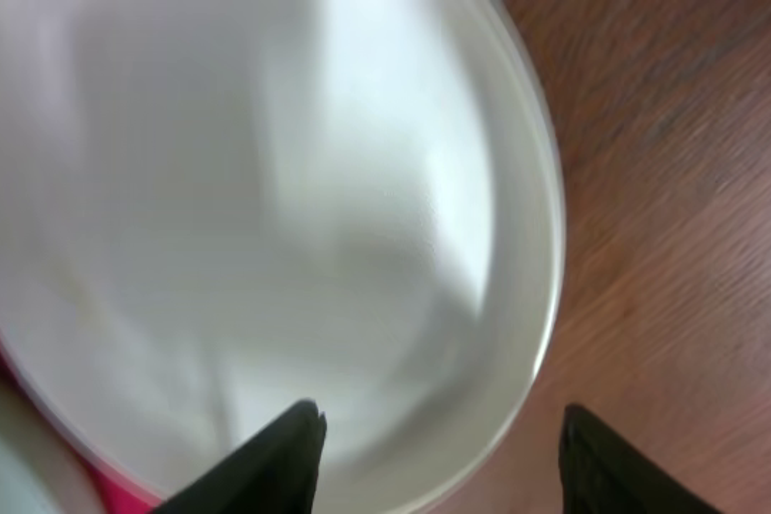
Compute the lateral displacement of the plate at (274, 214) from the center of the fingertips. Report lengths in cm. 5cm to the left
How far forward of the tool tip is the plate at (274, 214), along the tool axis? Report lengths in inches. 2in
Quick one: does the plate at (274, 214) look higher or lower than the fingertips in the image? higher
